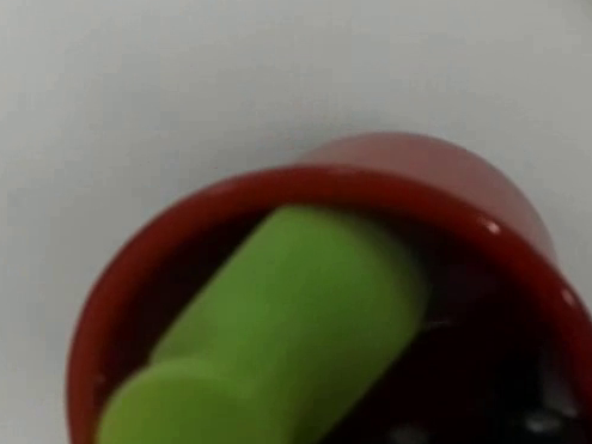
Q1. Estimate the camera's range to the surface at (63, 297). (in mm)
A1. 258 mm

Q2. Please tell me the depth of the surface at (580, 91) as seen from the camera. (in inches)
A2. 8.2 in

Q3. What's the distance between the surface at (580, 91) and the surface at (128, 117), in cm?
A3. 11.6 cm

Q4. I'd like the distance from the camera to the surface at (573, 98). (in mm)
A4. 208 mm

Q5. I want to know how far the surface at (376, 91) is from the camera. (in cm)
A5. 22.1 cm

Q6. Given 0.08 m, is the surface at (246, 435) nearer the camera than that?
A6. Nope

